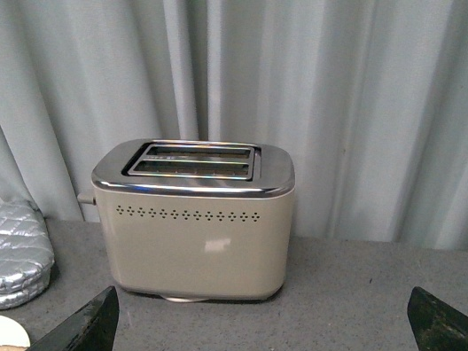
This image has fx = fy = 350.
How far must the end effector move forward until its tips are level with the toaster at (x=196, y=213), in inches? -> Approximately 11.1 in.
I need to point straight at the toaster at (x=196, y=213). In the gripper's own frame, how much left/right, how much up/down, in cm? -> Left 4.5 cm, then down 13.1 cm.
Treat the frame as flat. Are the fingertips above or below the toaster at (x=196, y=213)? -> Below.
